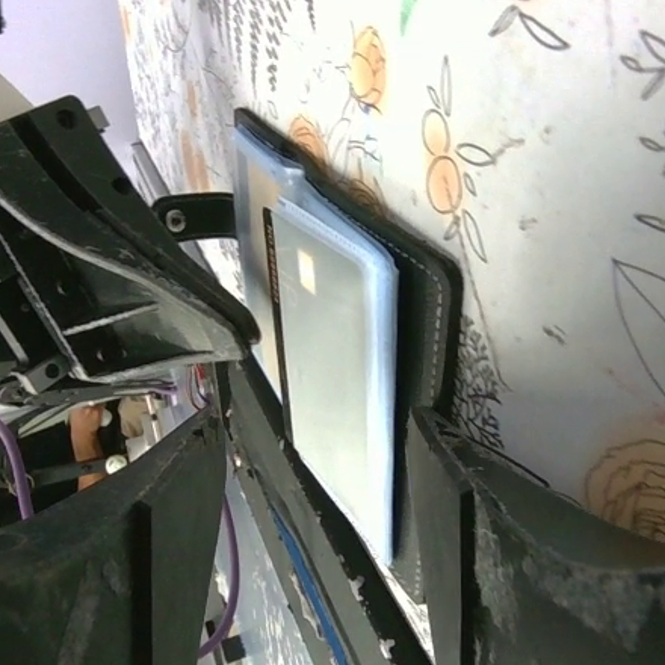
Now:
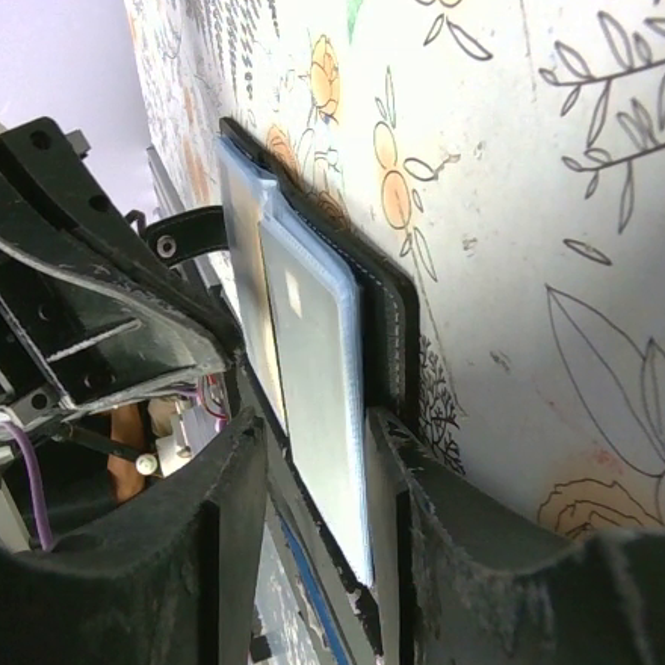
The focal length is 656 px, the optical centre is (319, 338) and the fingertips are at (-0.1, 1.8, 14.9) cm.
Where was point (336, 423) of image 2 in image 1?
[358, 408]
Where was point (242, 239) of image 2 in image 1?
[254, 228]
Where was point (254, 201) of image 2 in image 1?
[275, 189]
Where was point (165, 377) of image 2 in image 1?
[181, 358]
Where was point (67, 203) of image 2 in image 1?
[91, 183]
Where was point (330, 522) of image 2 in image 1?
[348, 509]
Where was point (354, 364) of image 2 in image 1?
[387, 346]
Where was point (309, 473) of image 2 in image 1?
[319, 462]
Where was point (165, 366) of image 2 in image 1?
[181, 349]
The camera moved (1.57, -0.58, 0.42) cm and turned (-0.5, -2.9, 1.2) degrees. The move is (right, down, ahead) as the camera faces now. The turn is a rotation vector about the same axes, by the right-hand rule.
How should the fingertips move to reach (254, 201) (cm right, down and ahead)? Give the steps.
Match in image 1: (275, 189)
Lens distortion: small
With the camera's turn undone = (275, 189) rotated by (0.5, 2.9, -1.2) degrees = (305, 184)
Shift in x = 305 - 254 = 51 px
Pixels from centre = 305 - 319 = -14 px
Depth = (focal length · move right - pixels from centre · move ahead) / shift = (656 · 1.57 - (-14) · 0.42) / 51 = (1029.92 - (-5.88)) / 51 = 1035.8 / 51 = 20.3 cm
Right of the camera = (x - centre x) · depth / focal length = (254 - 319) · 20.3 / 656 = -2.0 cm
Down from the camera = (y - centre y) · depth / focal length = (201 - 338) · 20.3 / 656 = -4.2 cm
From the fingertips = (right, down, depth) - fingertips = (-2.0, -4.2, 20.3) - (-0.1, 1.8, 14.9) = (-1.9, -6.0, 5.4) cm
Between the fingers? no
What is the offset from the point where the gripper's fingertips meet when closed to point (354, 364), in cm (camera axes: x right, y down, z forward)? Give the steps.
Match in image 1: (387, 346)
Lens distortion: small
With the camera's turn undone = (387, 346) rotated by (0.5, 2.9, -1.2) degrees = (421, 339)
Shift in x = 421 - 354 = 67 px
Pixels from centre = 421 - 319 = 102 px
Depth = (focal length · move right - pixels from centre · move ahead) / shift = (656 · 1.57 - 102 · 0.42) / 67 = (1029.92 - 42.84) / 67 = 987.08 / 67 = 14.7 cm
Right of the camera = (x - centre x) · depth / focal length = (354 - 319) · 14.7 / 656 = 0.8 cm
Down from the camera = (y - centre y) · depth / focal length = (364 - 338) · 14.7 / 656 = 0.6 cm
From the fingertips = (right, down, depth) - fingertips = (0.8, 0.6, 14.7) - (-0.1, 1.8, 14.9) = (0.9, -1.2, -0.2) cm
Between the fingers? maybe
